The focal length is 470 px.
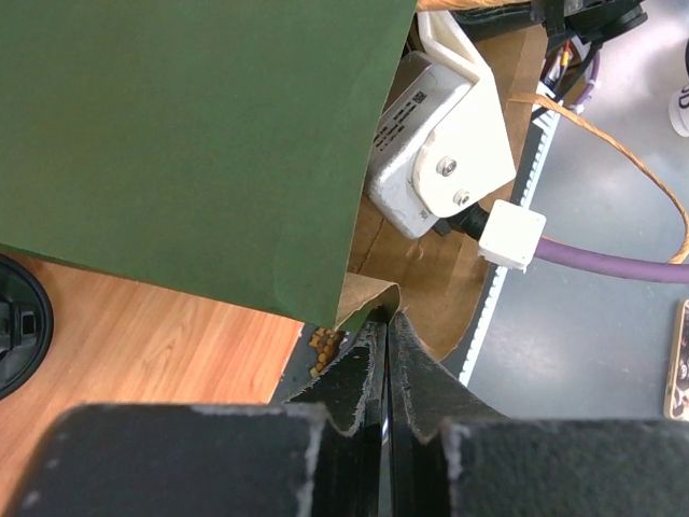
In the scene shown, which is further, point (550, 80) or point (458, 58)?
point (550, 80)

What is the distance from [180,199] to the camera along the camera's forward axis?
10.0cm

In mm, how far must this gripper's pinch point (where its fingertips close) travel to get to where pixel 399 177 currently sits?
48

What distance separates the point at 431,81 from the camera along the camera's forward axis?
0.401ft

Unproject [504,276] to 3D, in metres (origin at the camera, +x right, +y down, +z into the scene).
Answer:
(0.155, 0.017, 0.439)

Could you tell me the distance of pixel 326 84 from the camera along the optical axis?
3.82 inches

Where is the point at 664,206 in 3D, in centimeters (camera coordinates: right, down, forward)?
(40.1, -6.6, 54.3)

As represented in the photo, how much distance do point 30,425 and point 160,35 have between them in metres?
0.285

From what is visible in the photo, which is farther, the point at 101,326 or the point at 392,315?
the point at 101,326

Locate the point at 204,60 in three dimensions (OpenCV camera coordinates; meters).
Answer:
(-0.030, -0.042, 0.103)

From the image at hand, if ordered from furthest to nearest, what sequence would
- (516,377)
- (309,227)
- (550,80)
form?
1. (550,80)
2. (516,377)
3. (309,227)

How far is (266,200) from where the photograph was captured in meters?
0.096

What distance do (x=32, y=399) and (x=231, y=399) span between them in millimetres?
117

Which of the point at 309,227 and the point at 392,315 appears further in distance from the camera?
the point at 392,315

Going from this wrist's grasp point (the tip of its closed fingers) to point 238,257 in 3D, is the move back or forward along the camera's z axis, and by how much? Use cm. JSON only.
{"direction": "back", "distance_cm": 5.3}

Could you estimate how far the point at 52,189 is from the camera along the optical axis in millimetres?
108

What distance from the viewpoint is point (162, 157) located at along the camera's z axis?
4.04 inches

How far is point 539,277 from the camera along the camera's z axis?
45.8 centimetres

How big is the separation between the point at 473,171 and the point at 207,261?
3.14 inches

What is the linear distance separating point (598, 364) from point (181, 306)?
42.6 cm

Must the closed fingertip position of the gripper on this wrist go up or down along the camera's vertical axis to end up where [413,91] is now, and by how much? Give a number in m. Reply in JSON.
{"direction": "up", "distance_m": 0.064}

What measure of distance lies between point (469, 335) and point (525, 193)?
0.156 m

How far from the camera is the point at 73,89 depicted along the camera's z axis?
0.366 feet

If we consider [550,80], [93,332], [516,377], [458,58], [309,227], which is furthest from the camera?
[550,80]

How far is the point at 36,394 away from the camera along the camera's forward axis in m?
0.300

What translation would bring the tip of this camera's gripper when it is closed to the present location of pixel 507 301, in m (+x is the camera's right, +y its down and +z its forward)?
(0.145, 0.023, 0.291)

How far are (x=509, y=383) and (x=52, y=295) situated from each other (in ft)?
1.235
